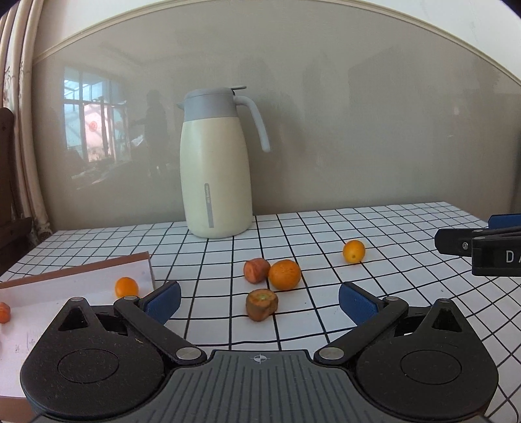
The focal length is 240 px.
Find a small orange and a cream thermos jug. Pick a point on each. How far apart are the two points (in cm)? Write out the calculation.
Small orange: pixel (354, 251), depth ≈ 32.3 cm
Cream thermos jug: pixel (217, 169), depth ≈ 39.9 cm
Offset across the image ≈ 24.2 cm
Depth offset = 39.9 - 32.3 = 7.6 cm
Distance = sqrt(offset across the image^2 + depth offset^2) = sqrt(24.2^2 + 7.6^2) = 25.4 cm
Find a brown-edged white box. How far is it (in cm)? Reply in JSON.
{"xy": [65, 286], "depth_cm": 25.1}
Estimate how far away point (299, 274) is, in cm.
28.8
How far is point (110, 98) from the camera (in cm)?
45.3
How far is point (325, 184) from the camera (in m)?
0.56
